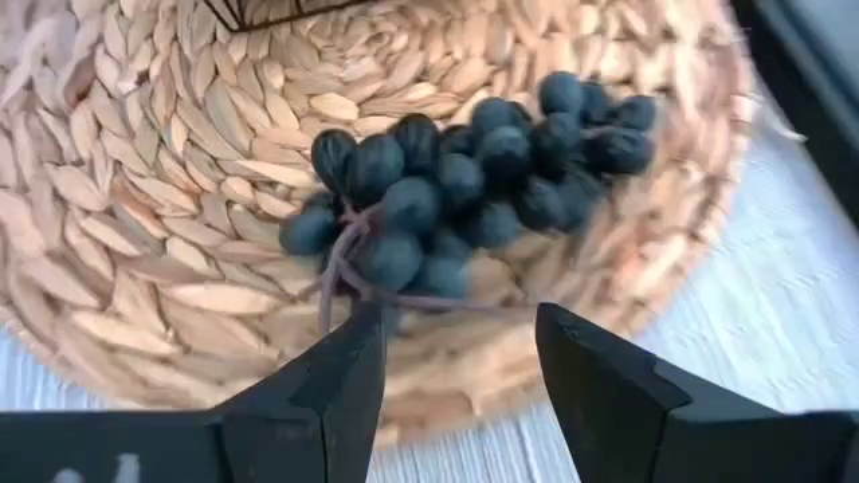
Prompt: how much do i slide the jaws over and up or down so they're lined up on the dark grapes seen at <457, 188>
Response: Left by 0.001 m, then up by 0.024 m

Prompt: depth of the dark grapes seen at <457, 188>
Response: Approximately 0.136 m

